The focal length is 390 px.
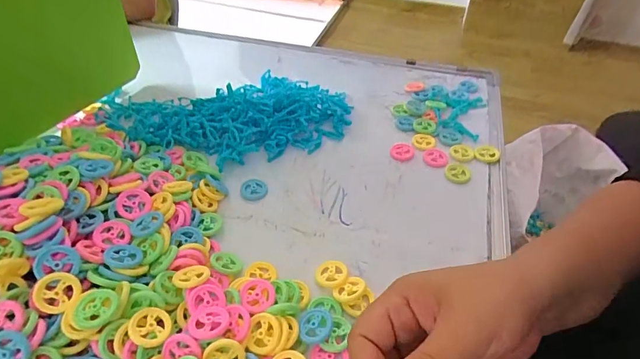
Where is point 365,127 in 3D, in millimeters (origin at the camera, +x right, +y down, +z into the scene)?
(63, -71, 535)

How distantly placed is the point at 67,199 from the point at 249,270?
0.561ft

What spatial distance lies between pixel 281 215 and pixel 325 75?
15.30 inches

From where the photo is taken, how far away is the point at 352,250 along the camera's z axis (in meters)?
0.38

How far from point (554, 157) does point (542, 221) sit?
0.469ft

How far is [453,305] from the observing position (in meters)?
0.22

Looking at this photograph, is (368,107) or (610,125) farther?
(610,125)

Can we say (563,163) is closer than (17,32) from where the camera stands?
No

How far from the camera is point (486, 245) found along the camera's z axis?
38.7cm

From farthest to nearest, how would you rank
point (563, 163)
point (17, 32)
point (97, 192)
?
point (563, 163) → point (17, 32) → point (97, 192)

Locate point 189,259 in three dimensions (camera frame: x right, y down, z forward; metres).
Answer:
(-0.113, 0.070, 0.339)

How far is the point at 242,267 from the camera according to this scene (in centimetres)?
36.0

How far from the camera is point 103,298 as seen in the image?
0.29m

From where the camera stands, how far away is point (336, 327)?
31.6cm

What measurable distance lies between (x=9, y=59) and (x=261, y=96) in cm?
38.6

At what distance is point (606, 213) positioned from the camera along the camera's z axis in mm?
302

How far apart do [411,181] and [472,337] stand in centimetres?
27.0

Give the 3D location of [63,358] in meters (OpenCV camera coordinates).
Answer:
(-0.186, 0.129, 0.282)

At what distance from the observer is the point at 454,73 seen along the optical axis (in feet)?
2.13

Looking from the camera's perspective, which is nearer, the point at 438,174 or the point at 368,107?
the point at 438,174

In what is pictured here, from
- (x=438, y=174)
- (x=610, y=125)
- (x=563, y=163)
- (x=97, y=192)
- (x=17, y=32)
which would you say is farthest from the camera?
(x=610, y=125)

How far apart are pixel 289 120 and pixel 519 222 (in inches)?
14.98

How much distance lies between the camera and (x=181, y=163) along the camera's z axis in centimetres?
46.3
